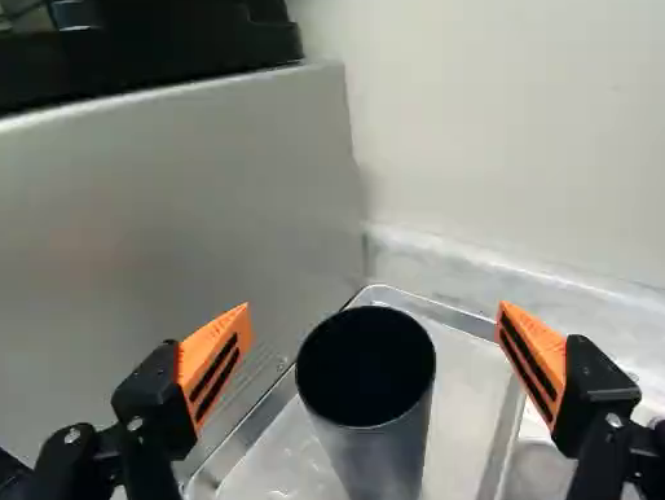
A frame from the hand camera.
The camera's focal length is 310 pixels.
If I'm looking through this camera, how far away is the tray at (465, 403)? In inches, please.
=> 12.8 in
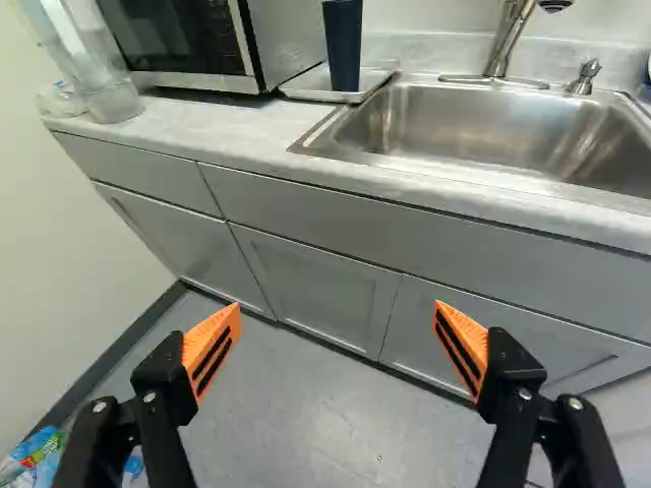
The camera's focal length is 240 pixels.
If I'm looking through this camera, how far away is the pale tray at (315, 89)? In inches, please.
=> 24.2 in
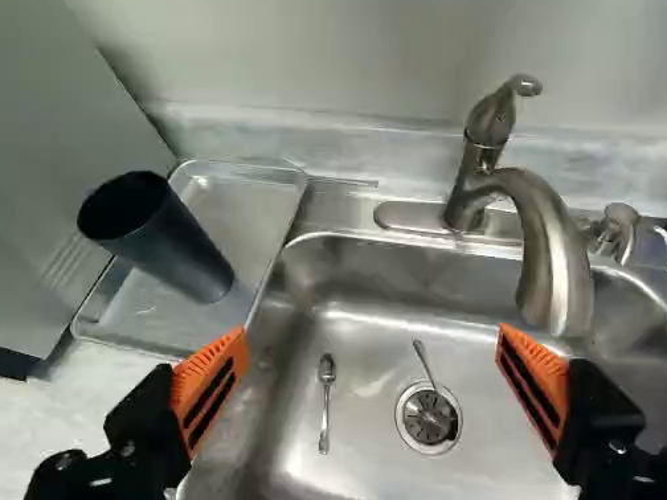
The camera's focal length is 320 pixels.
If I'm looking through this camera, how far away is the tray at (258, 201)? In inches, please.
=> 21.7 in
